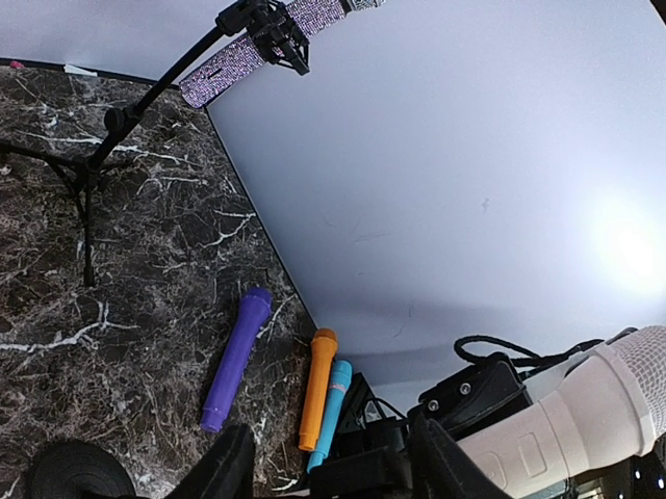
3D distance between the spot at (319, 392) and the spot at (90, 451): 0.378 m.
the spot at (332, 60) vs the spot at (319, 392) closest: The spot at (319, 392).
the spot at (389, 348) vs the spot at (407, 138) farther: The spot at (389, 348).
farther object (the spot at (333, 152) | the spot at (90, 451)): The spot at (333, 152).
direct distance the spot at (333, 152)–the spot at (389, 348): 0.422 m.
the spot at (510, 284) → the spot at (332, 60) length: 0.561 m.
